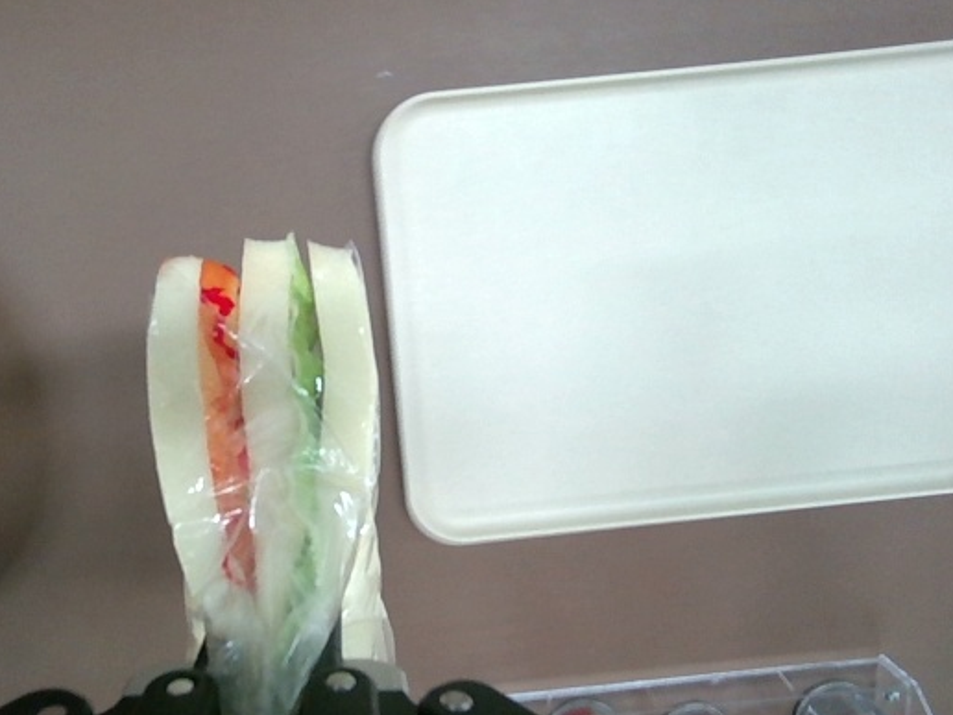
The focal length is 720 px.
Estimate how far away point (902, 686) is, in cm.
48.4
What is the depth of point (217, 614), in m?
0.129
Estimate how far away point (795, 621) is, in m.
0.476
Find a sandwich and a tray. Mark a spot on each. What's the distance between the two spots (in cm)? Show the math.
Sandwich: pixel (266, 440), depth ≈ 14.4 cm
Tray: pixel (687, 285), depth ≈ 42.1 cm
Difference in the image plane ≈ 21.6 cm
Depth difference = 42.1 - 14.4 = 27.7 cm
Total distance = sqrt(difference in the image plane^2 + depth difference^2) = sqrt(21.6^2 + 27.7^2) = 35.1 cm
